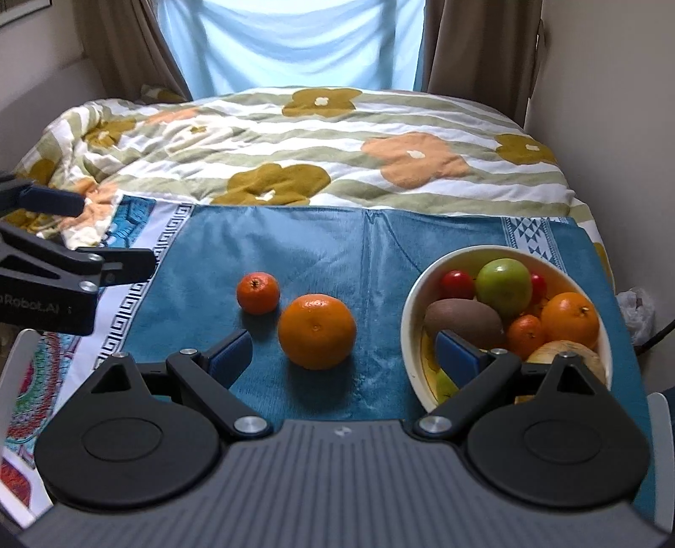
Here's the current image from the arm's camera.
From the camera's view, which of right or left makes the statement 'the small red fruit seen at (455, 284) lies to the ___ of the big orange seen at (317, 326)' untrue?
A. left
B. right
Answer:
A
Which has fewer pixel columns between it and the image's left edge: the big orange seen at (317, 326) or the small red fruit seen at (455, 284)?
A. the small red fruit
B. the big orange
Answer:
B
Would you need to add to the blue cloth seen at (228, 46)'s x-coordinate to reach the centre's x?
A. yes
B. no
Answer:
A
